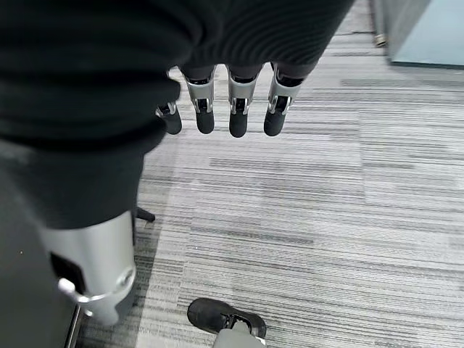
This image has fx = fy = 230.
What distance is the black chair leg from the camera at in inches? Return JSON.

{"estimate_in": 23.4}

